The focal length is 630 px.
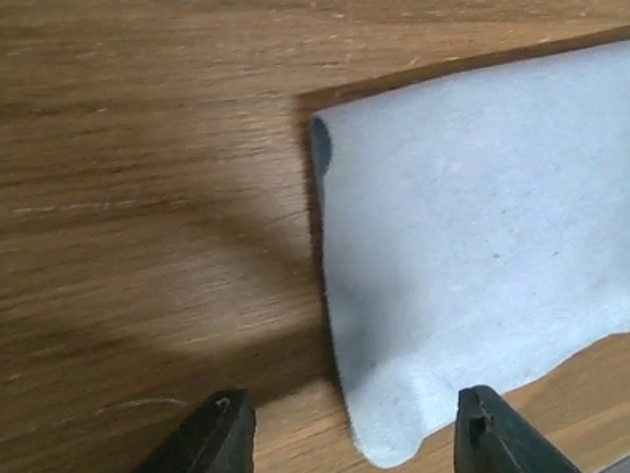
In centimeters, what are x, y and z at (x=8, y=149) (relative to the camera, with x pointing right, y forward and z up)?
(-3.3, 6.9, 0.9)

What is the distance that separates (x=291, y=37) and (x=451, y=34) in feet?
0.086

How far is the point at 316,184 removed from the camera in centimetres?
8.9

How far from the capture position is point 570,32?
10.1 cm

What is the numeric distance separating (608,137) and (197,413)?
0.288ft

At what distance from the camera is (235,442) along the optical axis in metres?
0.088

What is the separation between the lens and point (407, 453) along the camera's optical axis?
0.119m

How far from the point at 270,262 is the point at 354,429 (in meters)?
0.038

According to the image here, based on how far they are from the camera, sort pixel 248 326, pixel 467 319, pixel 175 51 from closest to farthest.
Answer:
pixel 175 51
pixel 248 326
pixel 467 319

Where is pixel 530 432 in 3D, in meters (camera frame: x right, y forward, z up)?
(0.026, 0.074, -0.024)

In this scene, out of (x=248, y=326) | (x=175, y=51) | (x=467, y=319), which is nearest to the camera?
(x=175, y=51)

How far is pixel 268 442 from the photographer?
10.4 centimetres

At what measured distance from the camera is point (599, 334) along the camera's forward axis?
0.139 meters

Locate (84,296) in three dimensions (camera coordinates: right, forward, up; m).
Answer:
(-0.029, 0.080, -0.007)

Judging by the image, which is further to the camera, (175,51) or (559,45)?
(559,45)

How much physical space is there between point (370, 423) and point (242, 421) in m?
0.030

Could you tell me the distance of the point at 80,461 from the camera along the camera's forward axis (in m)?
0.089

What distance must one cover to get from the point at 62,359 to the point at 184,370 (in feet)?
0.055

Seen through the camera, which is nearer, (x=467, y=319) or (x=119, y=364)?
(x=119, y=364)

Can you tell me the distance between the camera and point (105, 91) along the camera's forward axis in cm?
7.1

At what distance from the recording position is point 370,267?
0.098 meters
